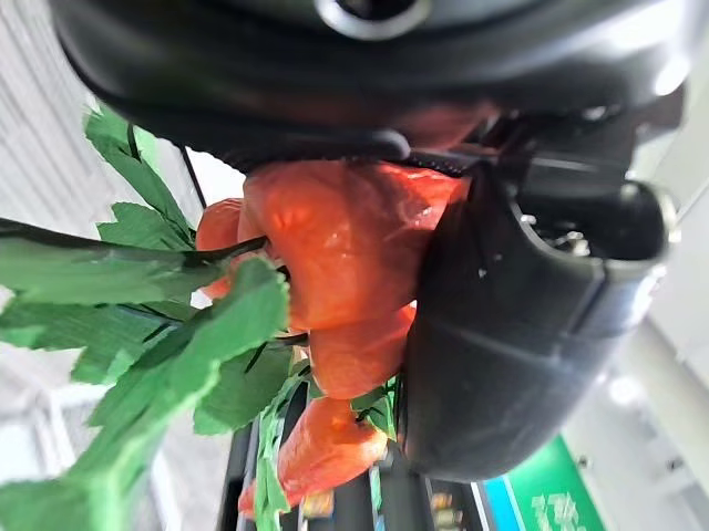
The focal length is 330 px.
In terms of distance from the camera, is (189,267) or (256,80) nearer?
(256,80)

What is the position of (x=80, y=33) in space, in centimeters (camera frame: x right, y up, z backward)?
(-3.7, 3.2, -4.2)

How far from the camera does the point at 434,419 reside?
7.3cm

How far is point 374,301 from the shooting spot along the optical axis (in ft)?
0.22

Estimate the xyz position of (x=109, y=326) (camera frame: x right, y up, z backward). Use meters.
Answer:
(-0.060, -0.010, -0.076)

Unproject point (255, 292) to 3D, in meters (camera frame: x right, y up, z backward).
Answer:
(-0.022, -0.002, -0.064)

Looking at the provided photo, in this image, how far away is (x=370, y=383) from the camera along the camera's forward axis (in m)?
0.08

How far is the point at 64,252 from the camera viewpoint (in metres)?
0.07

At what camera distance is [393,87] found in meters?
0.05

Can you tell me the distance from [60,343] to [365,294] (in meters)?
0.07

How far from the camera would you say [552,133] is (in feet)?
0.17

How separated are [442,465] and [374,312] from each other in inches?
1.77

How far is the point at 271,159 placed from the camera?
6.4cm

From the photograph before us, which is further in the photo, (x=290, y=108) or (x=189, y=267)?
(x=189, y=267)

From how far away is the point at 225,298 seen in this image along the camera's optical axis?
6.7 cm

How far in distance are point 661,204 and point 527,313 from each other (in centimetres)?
2.5

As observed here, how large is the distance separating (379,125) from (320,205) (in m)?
0.02

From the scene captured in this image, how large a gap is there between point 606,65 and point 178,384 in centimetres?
8.1

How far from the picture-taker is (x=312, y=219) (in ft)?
0.20

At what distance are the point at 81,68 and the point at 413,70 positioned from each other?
0.05m
